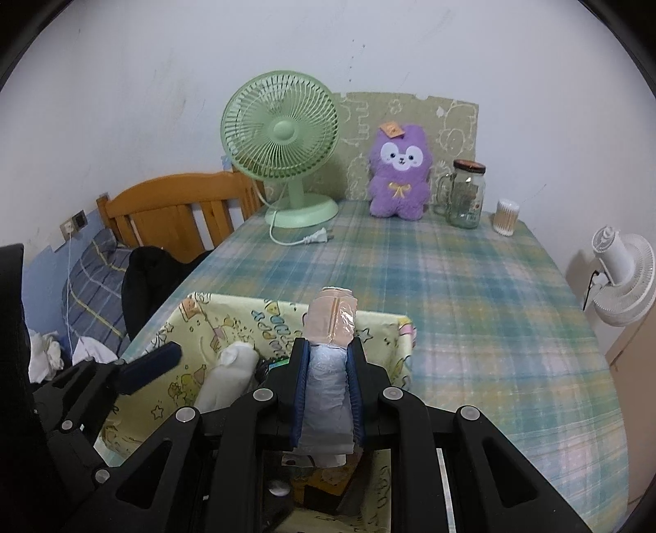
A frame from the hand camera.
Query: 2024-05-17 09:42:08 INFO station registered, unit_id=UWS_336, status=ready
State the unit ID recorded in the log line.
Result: UWS_336
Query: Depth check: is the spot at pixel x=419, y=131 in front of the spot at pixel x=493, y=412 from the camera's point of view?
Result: No
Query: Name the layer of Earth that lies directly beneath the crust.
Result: The mantle
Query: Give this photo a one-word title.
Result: Tabletop
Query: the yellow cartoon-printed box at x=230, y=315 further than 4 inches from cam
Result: Yes
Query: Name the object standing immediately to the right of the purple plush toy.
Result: A glass jar with a lid
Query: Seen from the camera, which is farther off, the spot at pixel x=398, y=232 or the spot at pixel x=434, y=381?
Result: The spot at pixel x=398, y=232
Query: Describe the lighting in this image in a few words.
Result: Bright, even indoor light
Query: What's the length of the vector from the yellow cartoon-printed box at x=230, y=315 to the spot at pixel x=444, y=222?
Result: 19.0 inches
